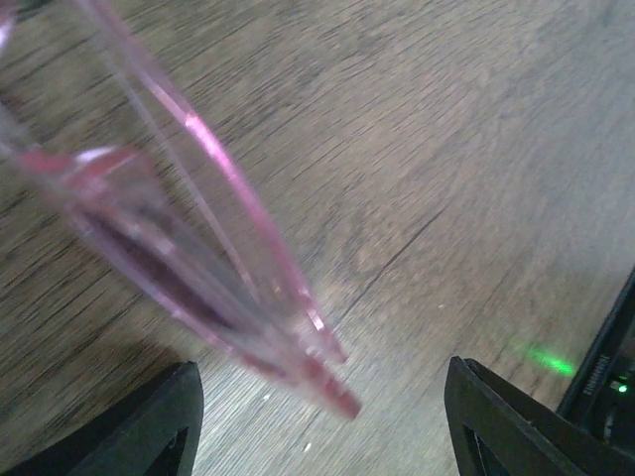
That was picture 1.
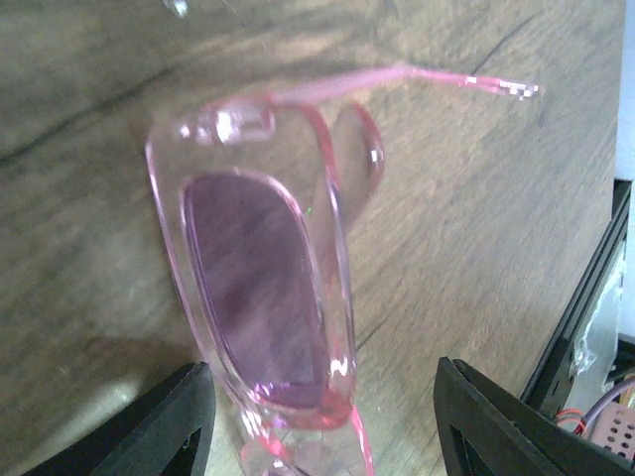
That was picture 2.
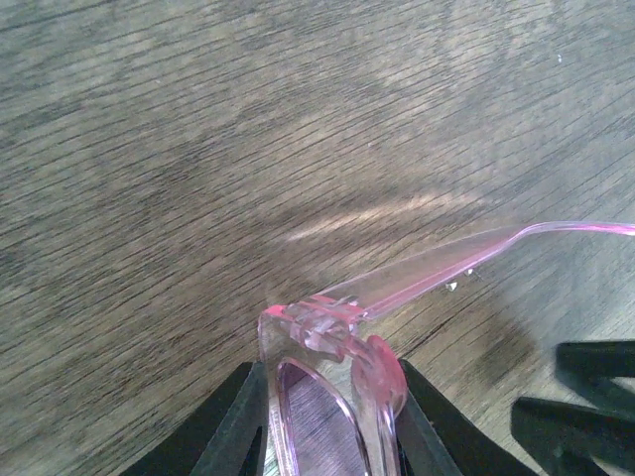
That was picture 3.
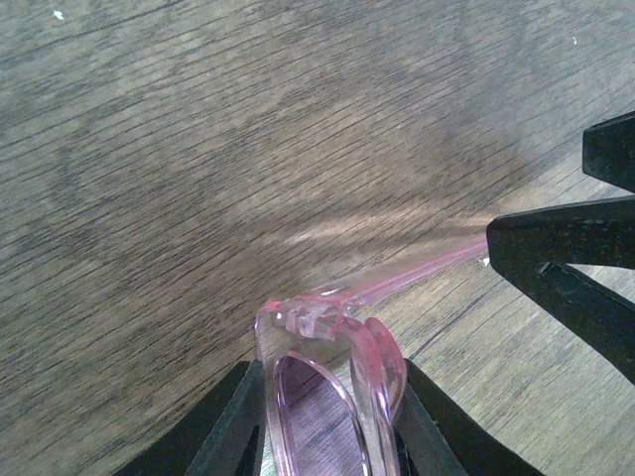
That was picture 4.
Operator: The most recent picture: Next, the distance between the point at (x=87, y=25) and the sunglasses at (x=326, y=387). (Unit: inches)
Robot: 4.0 inches
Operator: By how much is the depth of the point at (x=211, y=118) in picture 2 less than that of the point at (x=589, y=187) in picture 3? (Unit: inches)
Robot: 2.4 inches
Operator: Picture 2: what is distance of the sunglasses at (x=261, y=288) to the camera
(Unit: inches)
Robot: 4.1 inches
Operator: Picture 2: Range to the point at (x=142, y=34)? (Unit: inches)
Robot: 2.9 inches
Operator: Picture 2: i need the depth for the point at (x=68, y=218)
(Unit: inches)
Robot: 2.8 inches
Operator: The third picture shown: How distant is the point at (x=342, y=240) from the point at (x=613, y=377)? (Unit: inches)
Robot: 4.1 inches
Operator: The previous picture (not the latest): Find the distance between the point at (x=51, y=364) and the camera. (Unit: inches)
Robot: 3.1 inches
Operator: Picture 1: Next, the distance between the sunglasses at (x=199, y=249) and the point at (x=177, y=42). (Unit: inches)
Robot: 1.8 inches
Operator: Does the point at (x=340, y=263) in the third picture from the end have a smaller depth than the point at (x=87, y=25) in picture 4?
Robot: No
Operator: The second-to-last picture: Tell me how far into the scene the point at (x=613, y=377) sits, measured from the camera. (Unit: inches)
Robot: 5.0 inches
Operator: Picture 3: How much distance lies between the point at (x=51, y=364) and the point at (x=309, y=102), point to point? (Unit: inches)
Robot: 3.2 inches
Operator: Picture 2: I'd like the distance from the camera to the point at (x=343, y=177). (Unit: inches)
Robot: 4.7 inches
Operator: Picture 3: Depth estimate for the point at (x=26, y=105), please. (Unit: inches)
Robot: 2.9 inches
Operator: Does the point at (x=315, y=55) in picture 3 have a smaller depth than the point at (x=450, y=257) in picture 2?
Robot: Yes
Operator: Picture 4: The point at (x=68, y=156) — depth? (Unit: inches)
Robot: 3.2 inches
